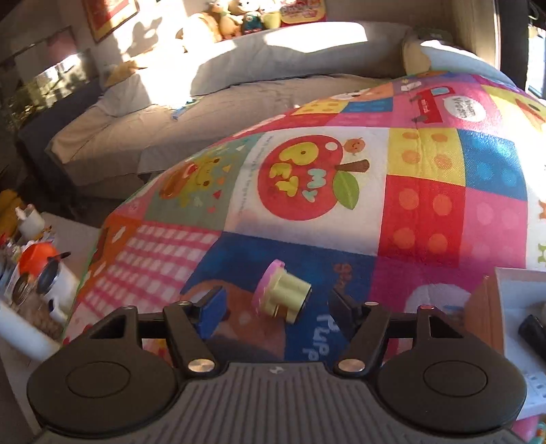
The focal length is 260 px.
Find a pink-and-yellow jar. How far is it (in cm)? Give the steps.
Position in the image: (282, 296)
Edges: (259, 281), (303, 305)
Apparent size = √((303 - 259)² + (305 - 281)²) = 50 px
Physical size ≈ 4.3 cm
Distance = focal length × physical size / apparent size = 260 × 4.3 / 50 = 22.4 cm
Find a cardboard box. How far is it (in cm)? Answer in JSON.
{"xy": [485, 318], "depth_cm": 14.1}
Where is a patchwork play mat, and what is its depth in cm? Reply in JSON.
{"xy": [427, 212], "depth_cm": 24.4}
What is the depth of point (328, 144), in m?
0.314
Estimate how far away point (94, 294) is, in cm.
31.4
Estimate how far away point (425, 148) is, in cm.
25.8
